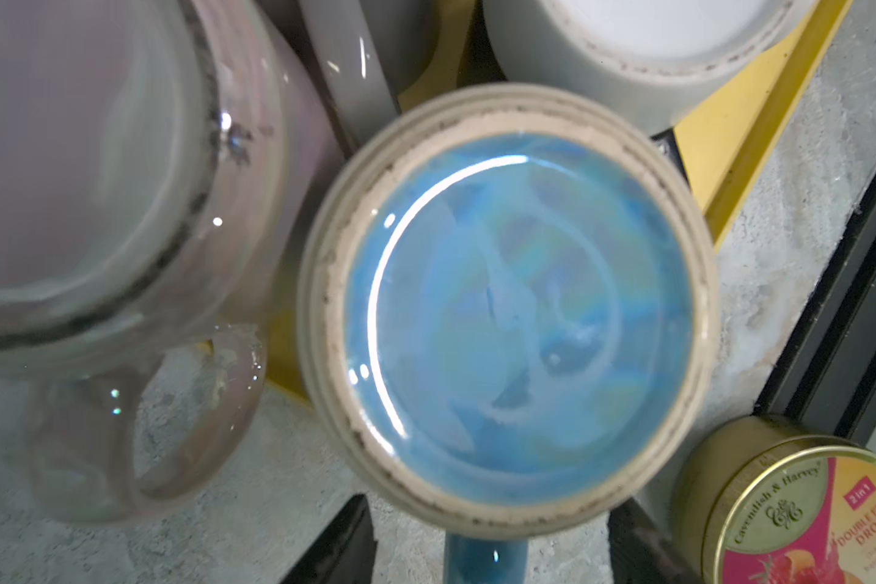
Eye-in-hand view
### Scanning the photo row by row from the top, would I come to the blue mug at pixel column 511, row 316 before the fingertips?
Yes.

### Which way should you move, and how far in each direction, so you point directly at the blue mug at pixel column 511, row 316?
0.2 inches right, 1.8 inches up.

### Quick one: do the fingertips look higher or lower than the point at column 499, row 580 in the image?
Higher.

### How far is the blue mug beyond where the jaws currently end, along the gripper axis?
0.2 inches.

